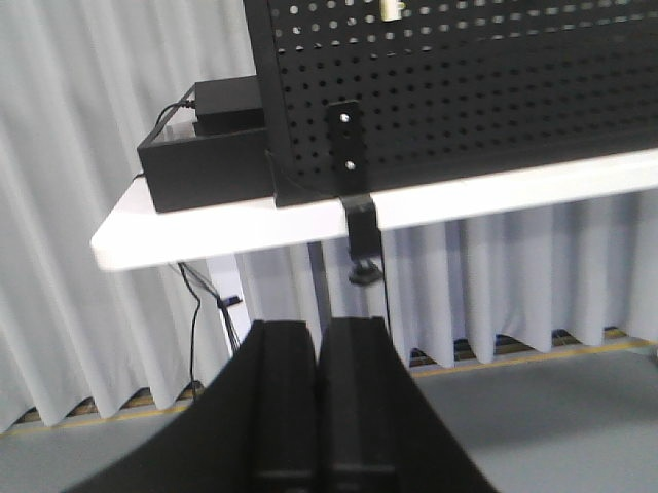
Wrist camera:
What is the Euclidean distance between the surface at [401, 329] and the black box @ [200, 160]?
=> 99.0 centimetres
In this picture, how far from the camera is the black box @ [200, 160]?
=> 51.0 centimetres
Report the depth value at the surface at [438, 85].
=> 46.4 centimetres
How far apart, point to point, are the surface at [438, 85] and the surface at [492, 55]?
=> 5.4 centimetres
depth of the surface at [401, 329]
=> 137.2 centimetres
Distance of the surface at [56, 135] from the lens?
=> 117.7 centimetres
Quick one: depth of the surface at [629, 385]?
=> 132.7 centimetres
